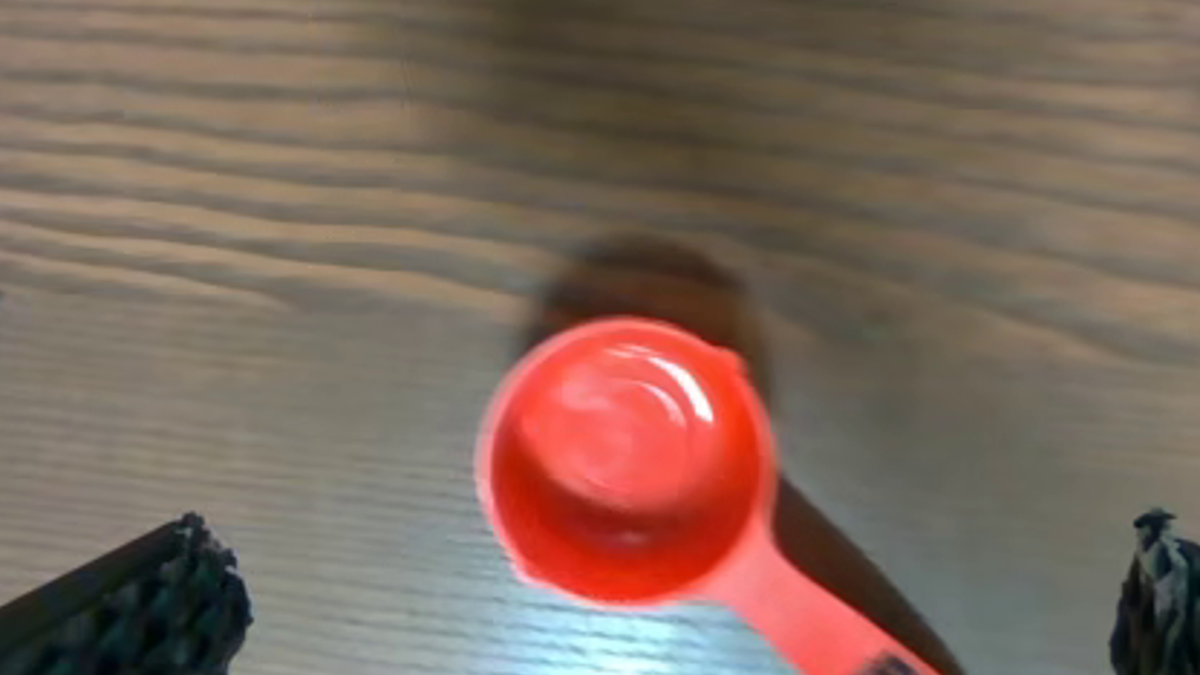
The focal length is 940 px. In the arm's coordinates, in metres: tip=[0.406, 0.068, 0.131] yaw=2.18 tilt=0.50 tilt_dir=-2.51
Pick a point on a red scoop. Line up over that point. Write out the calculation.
Red scoop: at (630, 471)
Where the gripper would land: (687, 427)
Gap right in the picture ≈ -0.014 m
Gap up in the picture ≈ -0.011 m
Picture right, in the arm's axes = (cos(yaw), sin(yaw)) = (cos(2.18), sin(2.18)) = (-0.572, 0.820)
Picture up, in the arm's axes = (-sin(yaw), cos(yaw)) = (-0.820, -0.572)
Move = gap right * picture right + gap up * picture up = -0.014 * (-0.572, 0.820) + (-0.011) * (-0.820, -0.572) = (0.017, -0.005) m
Goal = tip + move = (0.406, 0.068) + (0.017, -0.005) = (0.423, 0.063) m
Distance to move = sqrt(0.017^2 + (-0.005)^2) = 0.018 m
Lined up before moving (within 0.02 m)? 0.018 < 0.02, so yes
